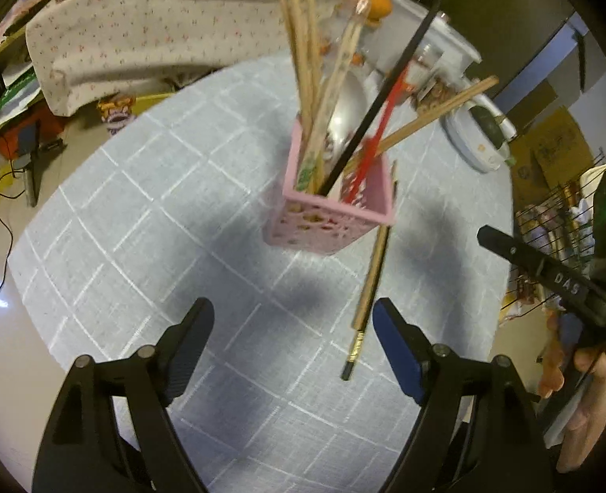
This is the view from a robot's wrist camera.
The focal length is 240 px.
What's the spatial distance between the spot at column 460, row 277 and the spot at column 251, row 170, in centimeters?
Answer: roughly 31.5 cm
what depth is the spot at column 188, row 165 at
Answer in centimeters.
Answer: roughly 22.2 cm
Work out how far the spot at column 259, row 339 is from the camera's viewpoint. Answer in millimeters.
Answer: roughly 199 mm
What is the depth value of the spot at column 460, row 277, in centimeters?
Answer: roughly 29.6 cm
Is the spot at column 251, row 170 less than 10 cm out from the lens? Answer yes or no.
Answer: no
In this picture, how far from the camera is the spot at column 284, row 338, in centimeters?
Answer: roughly 20.6 cm
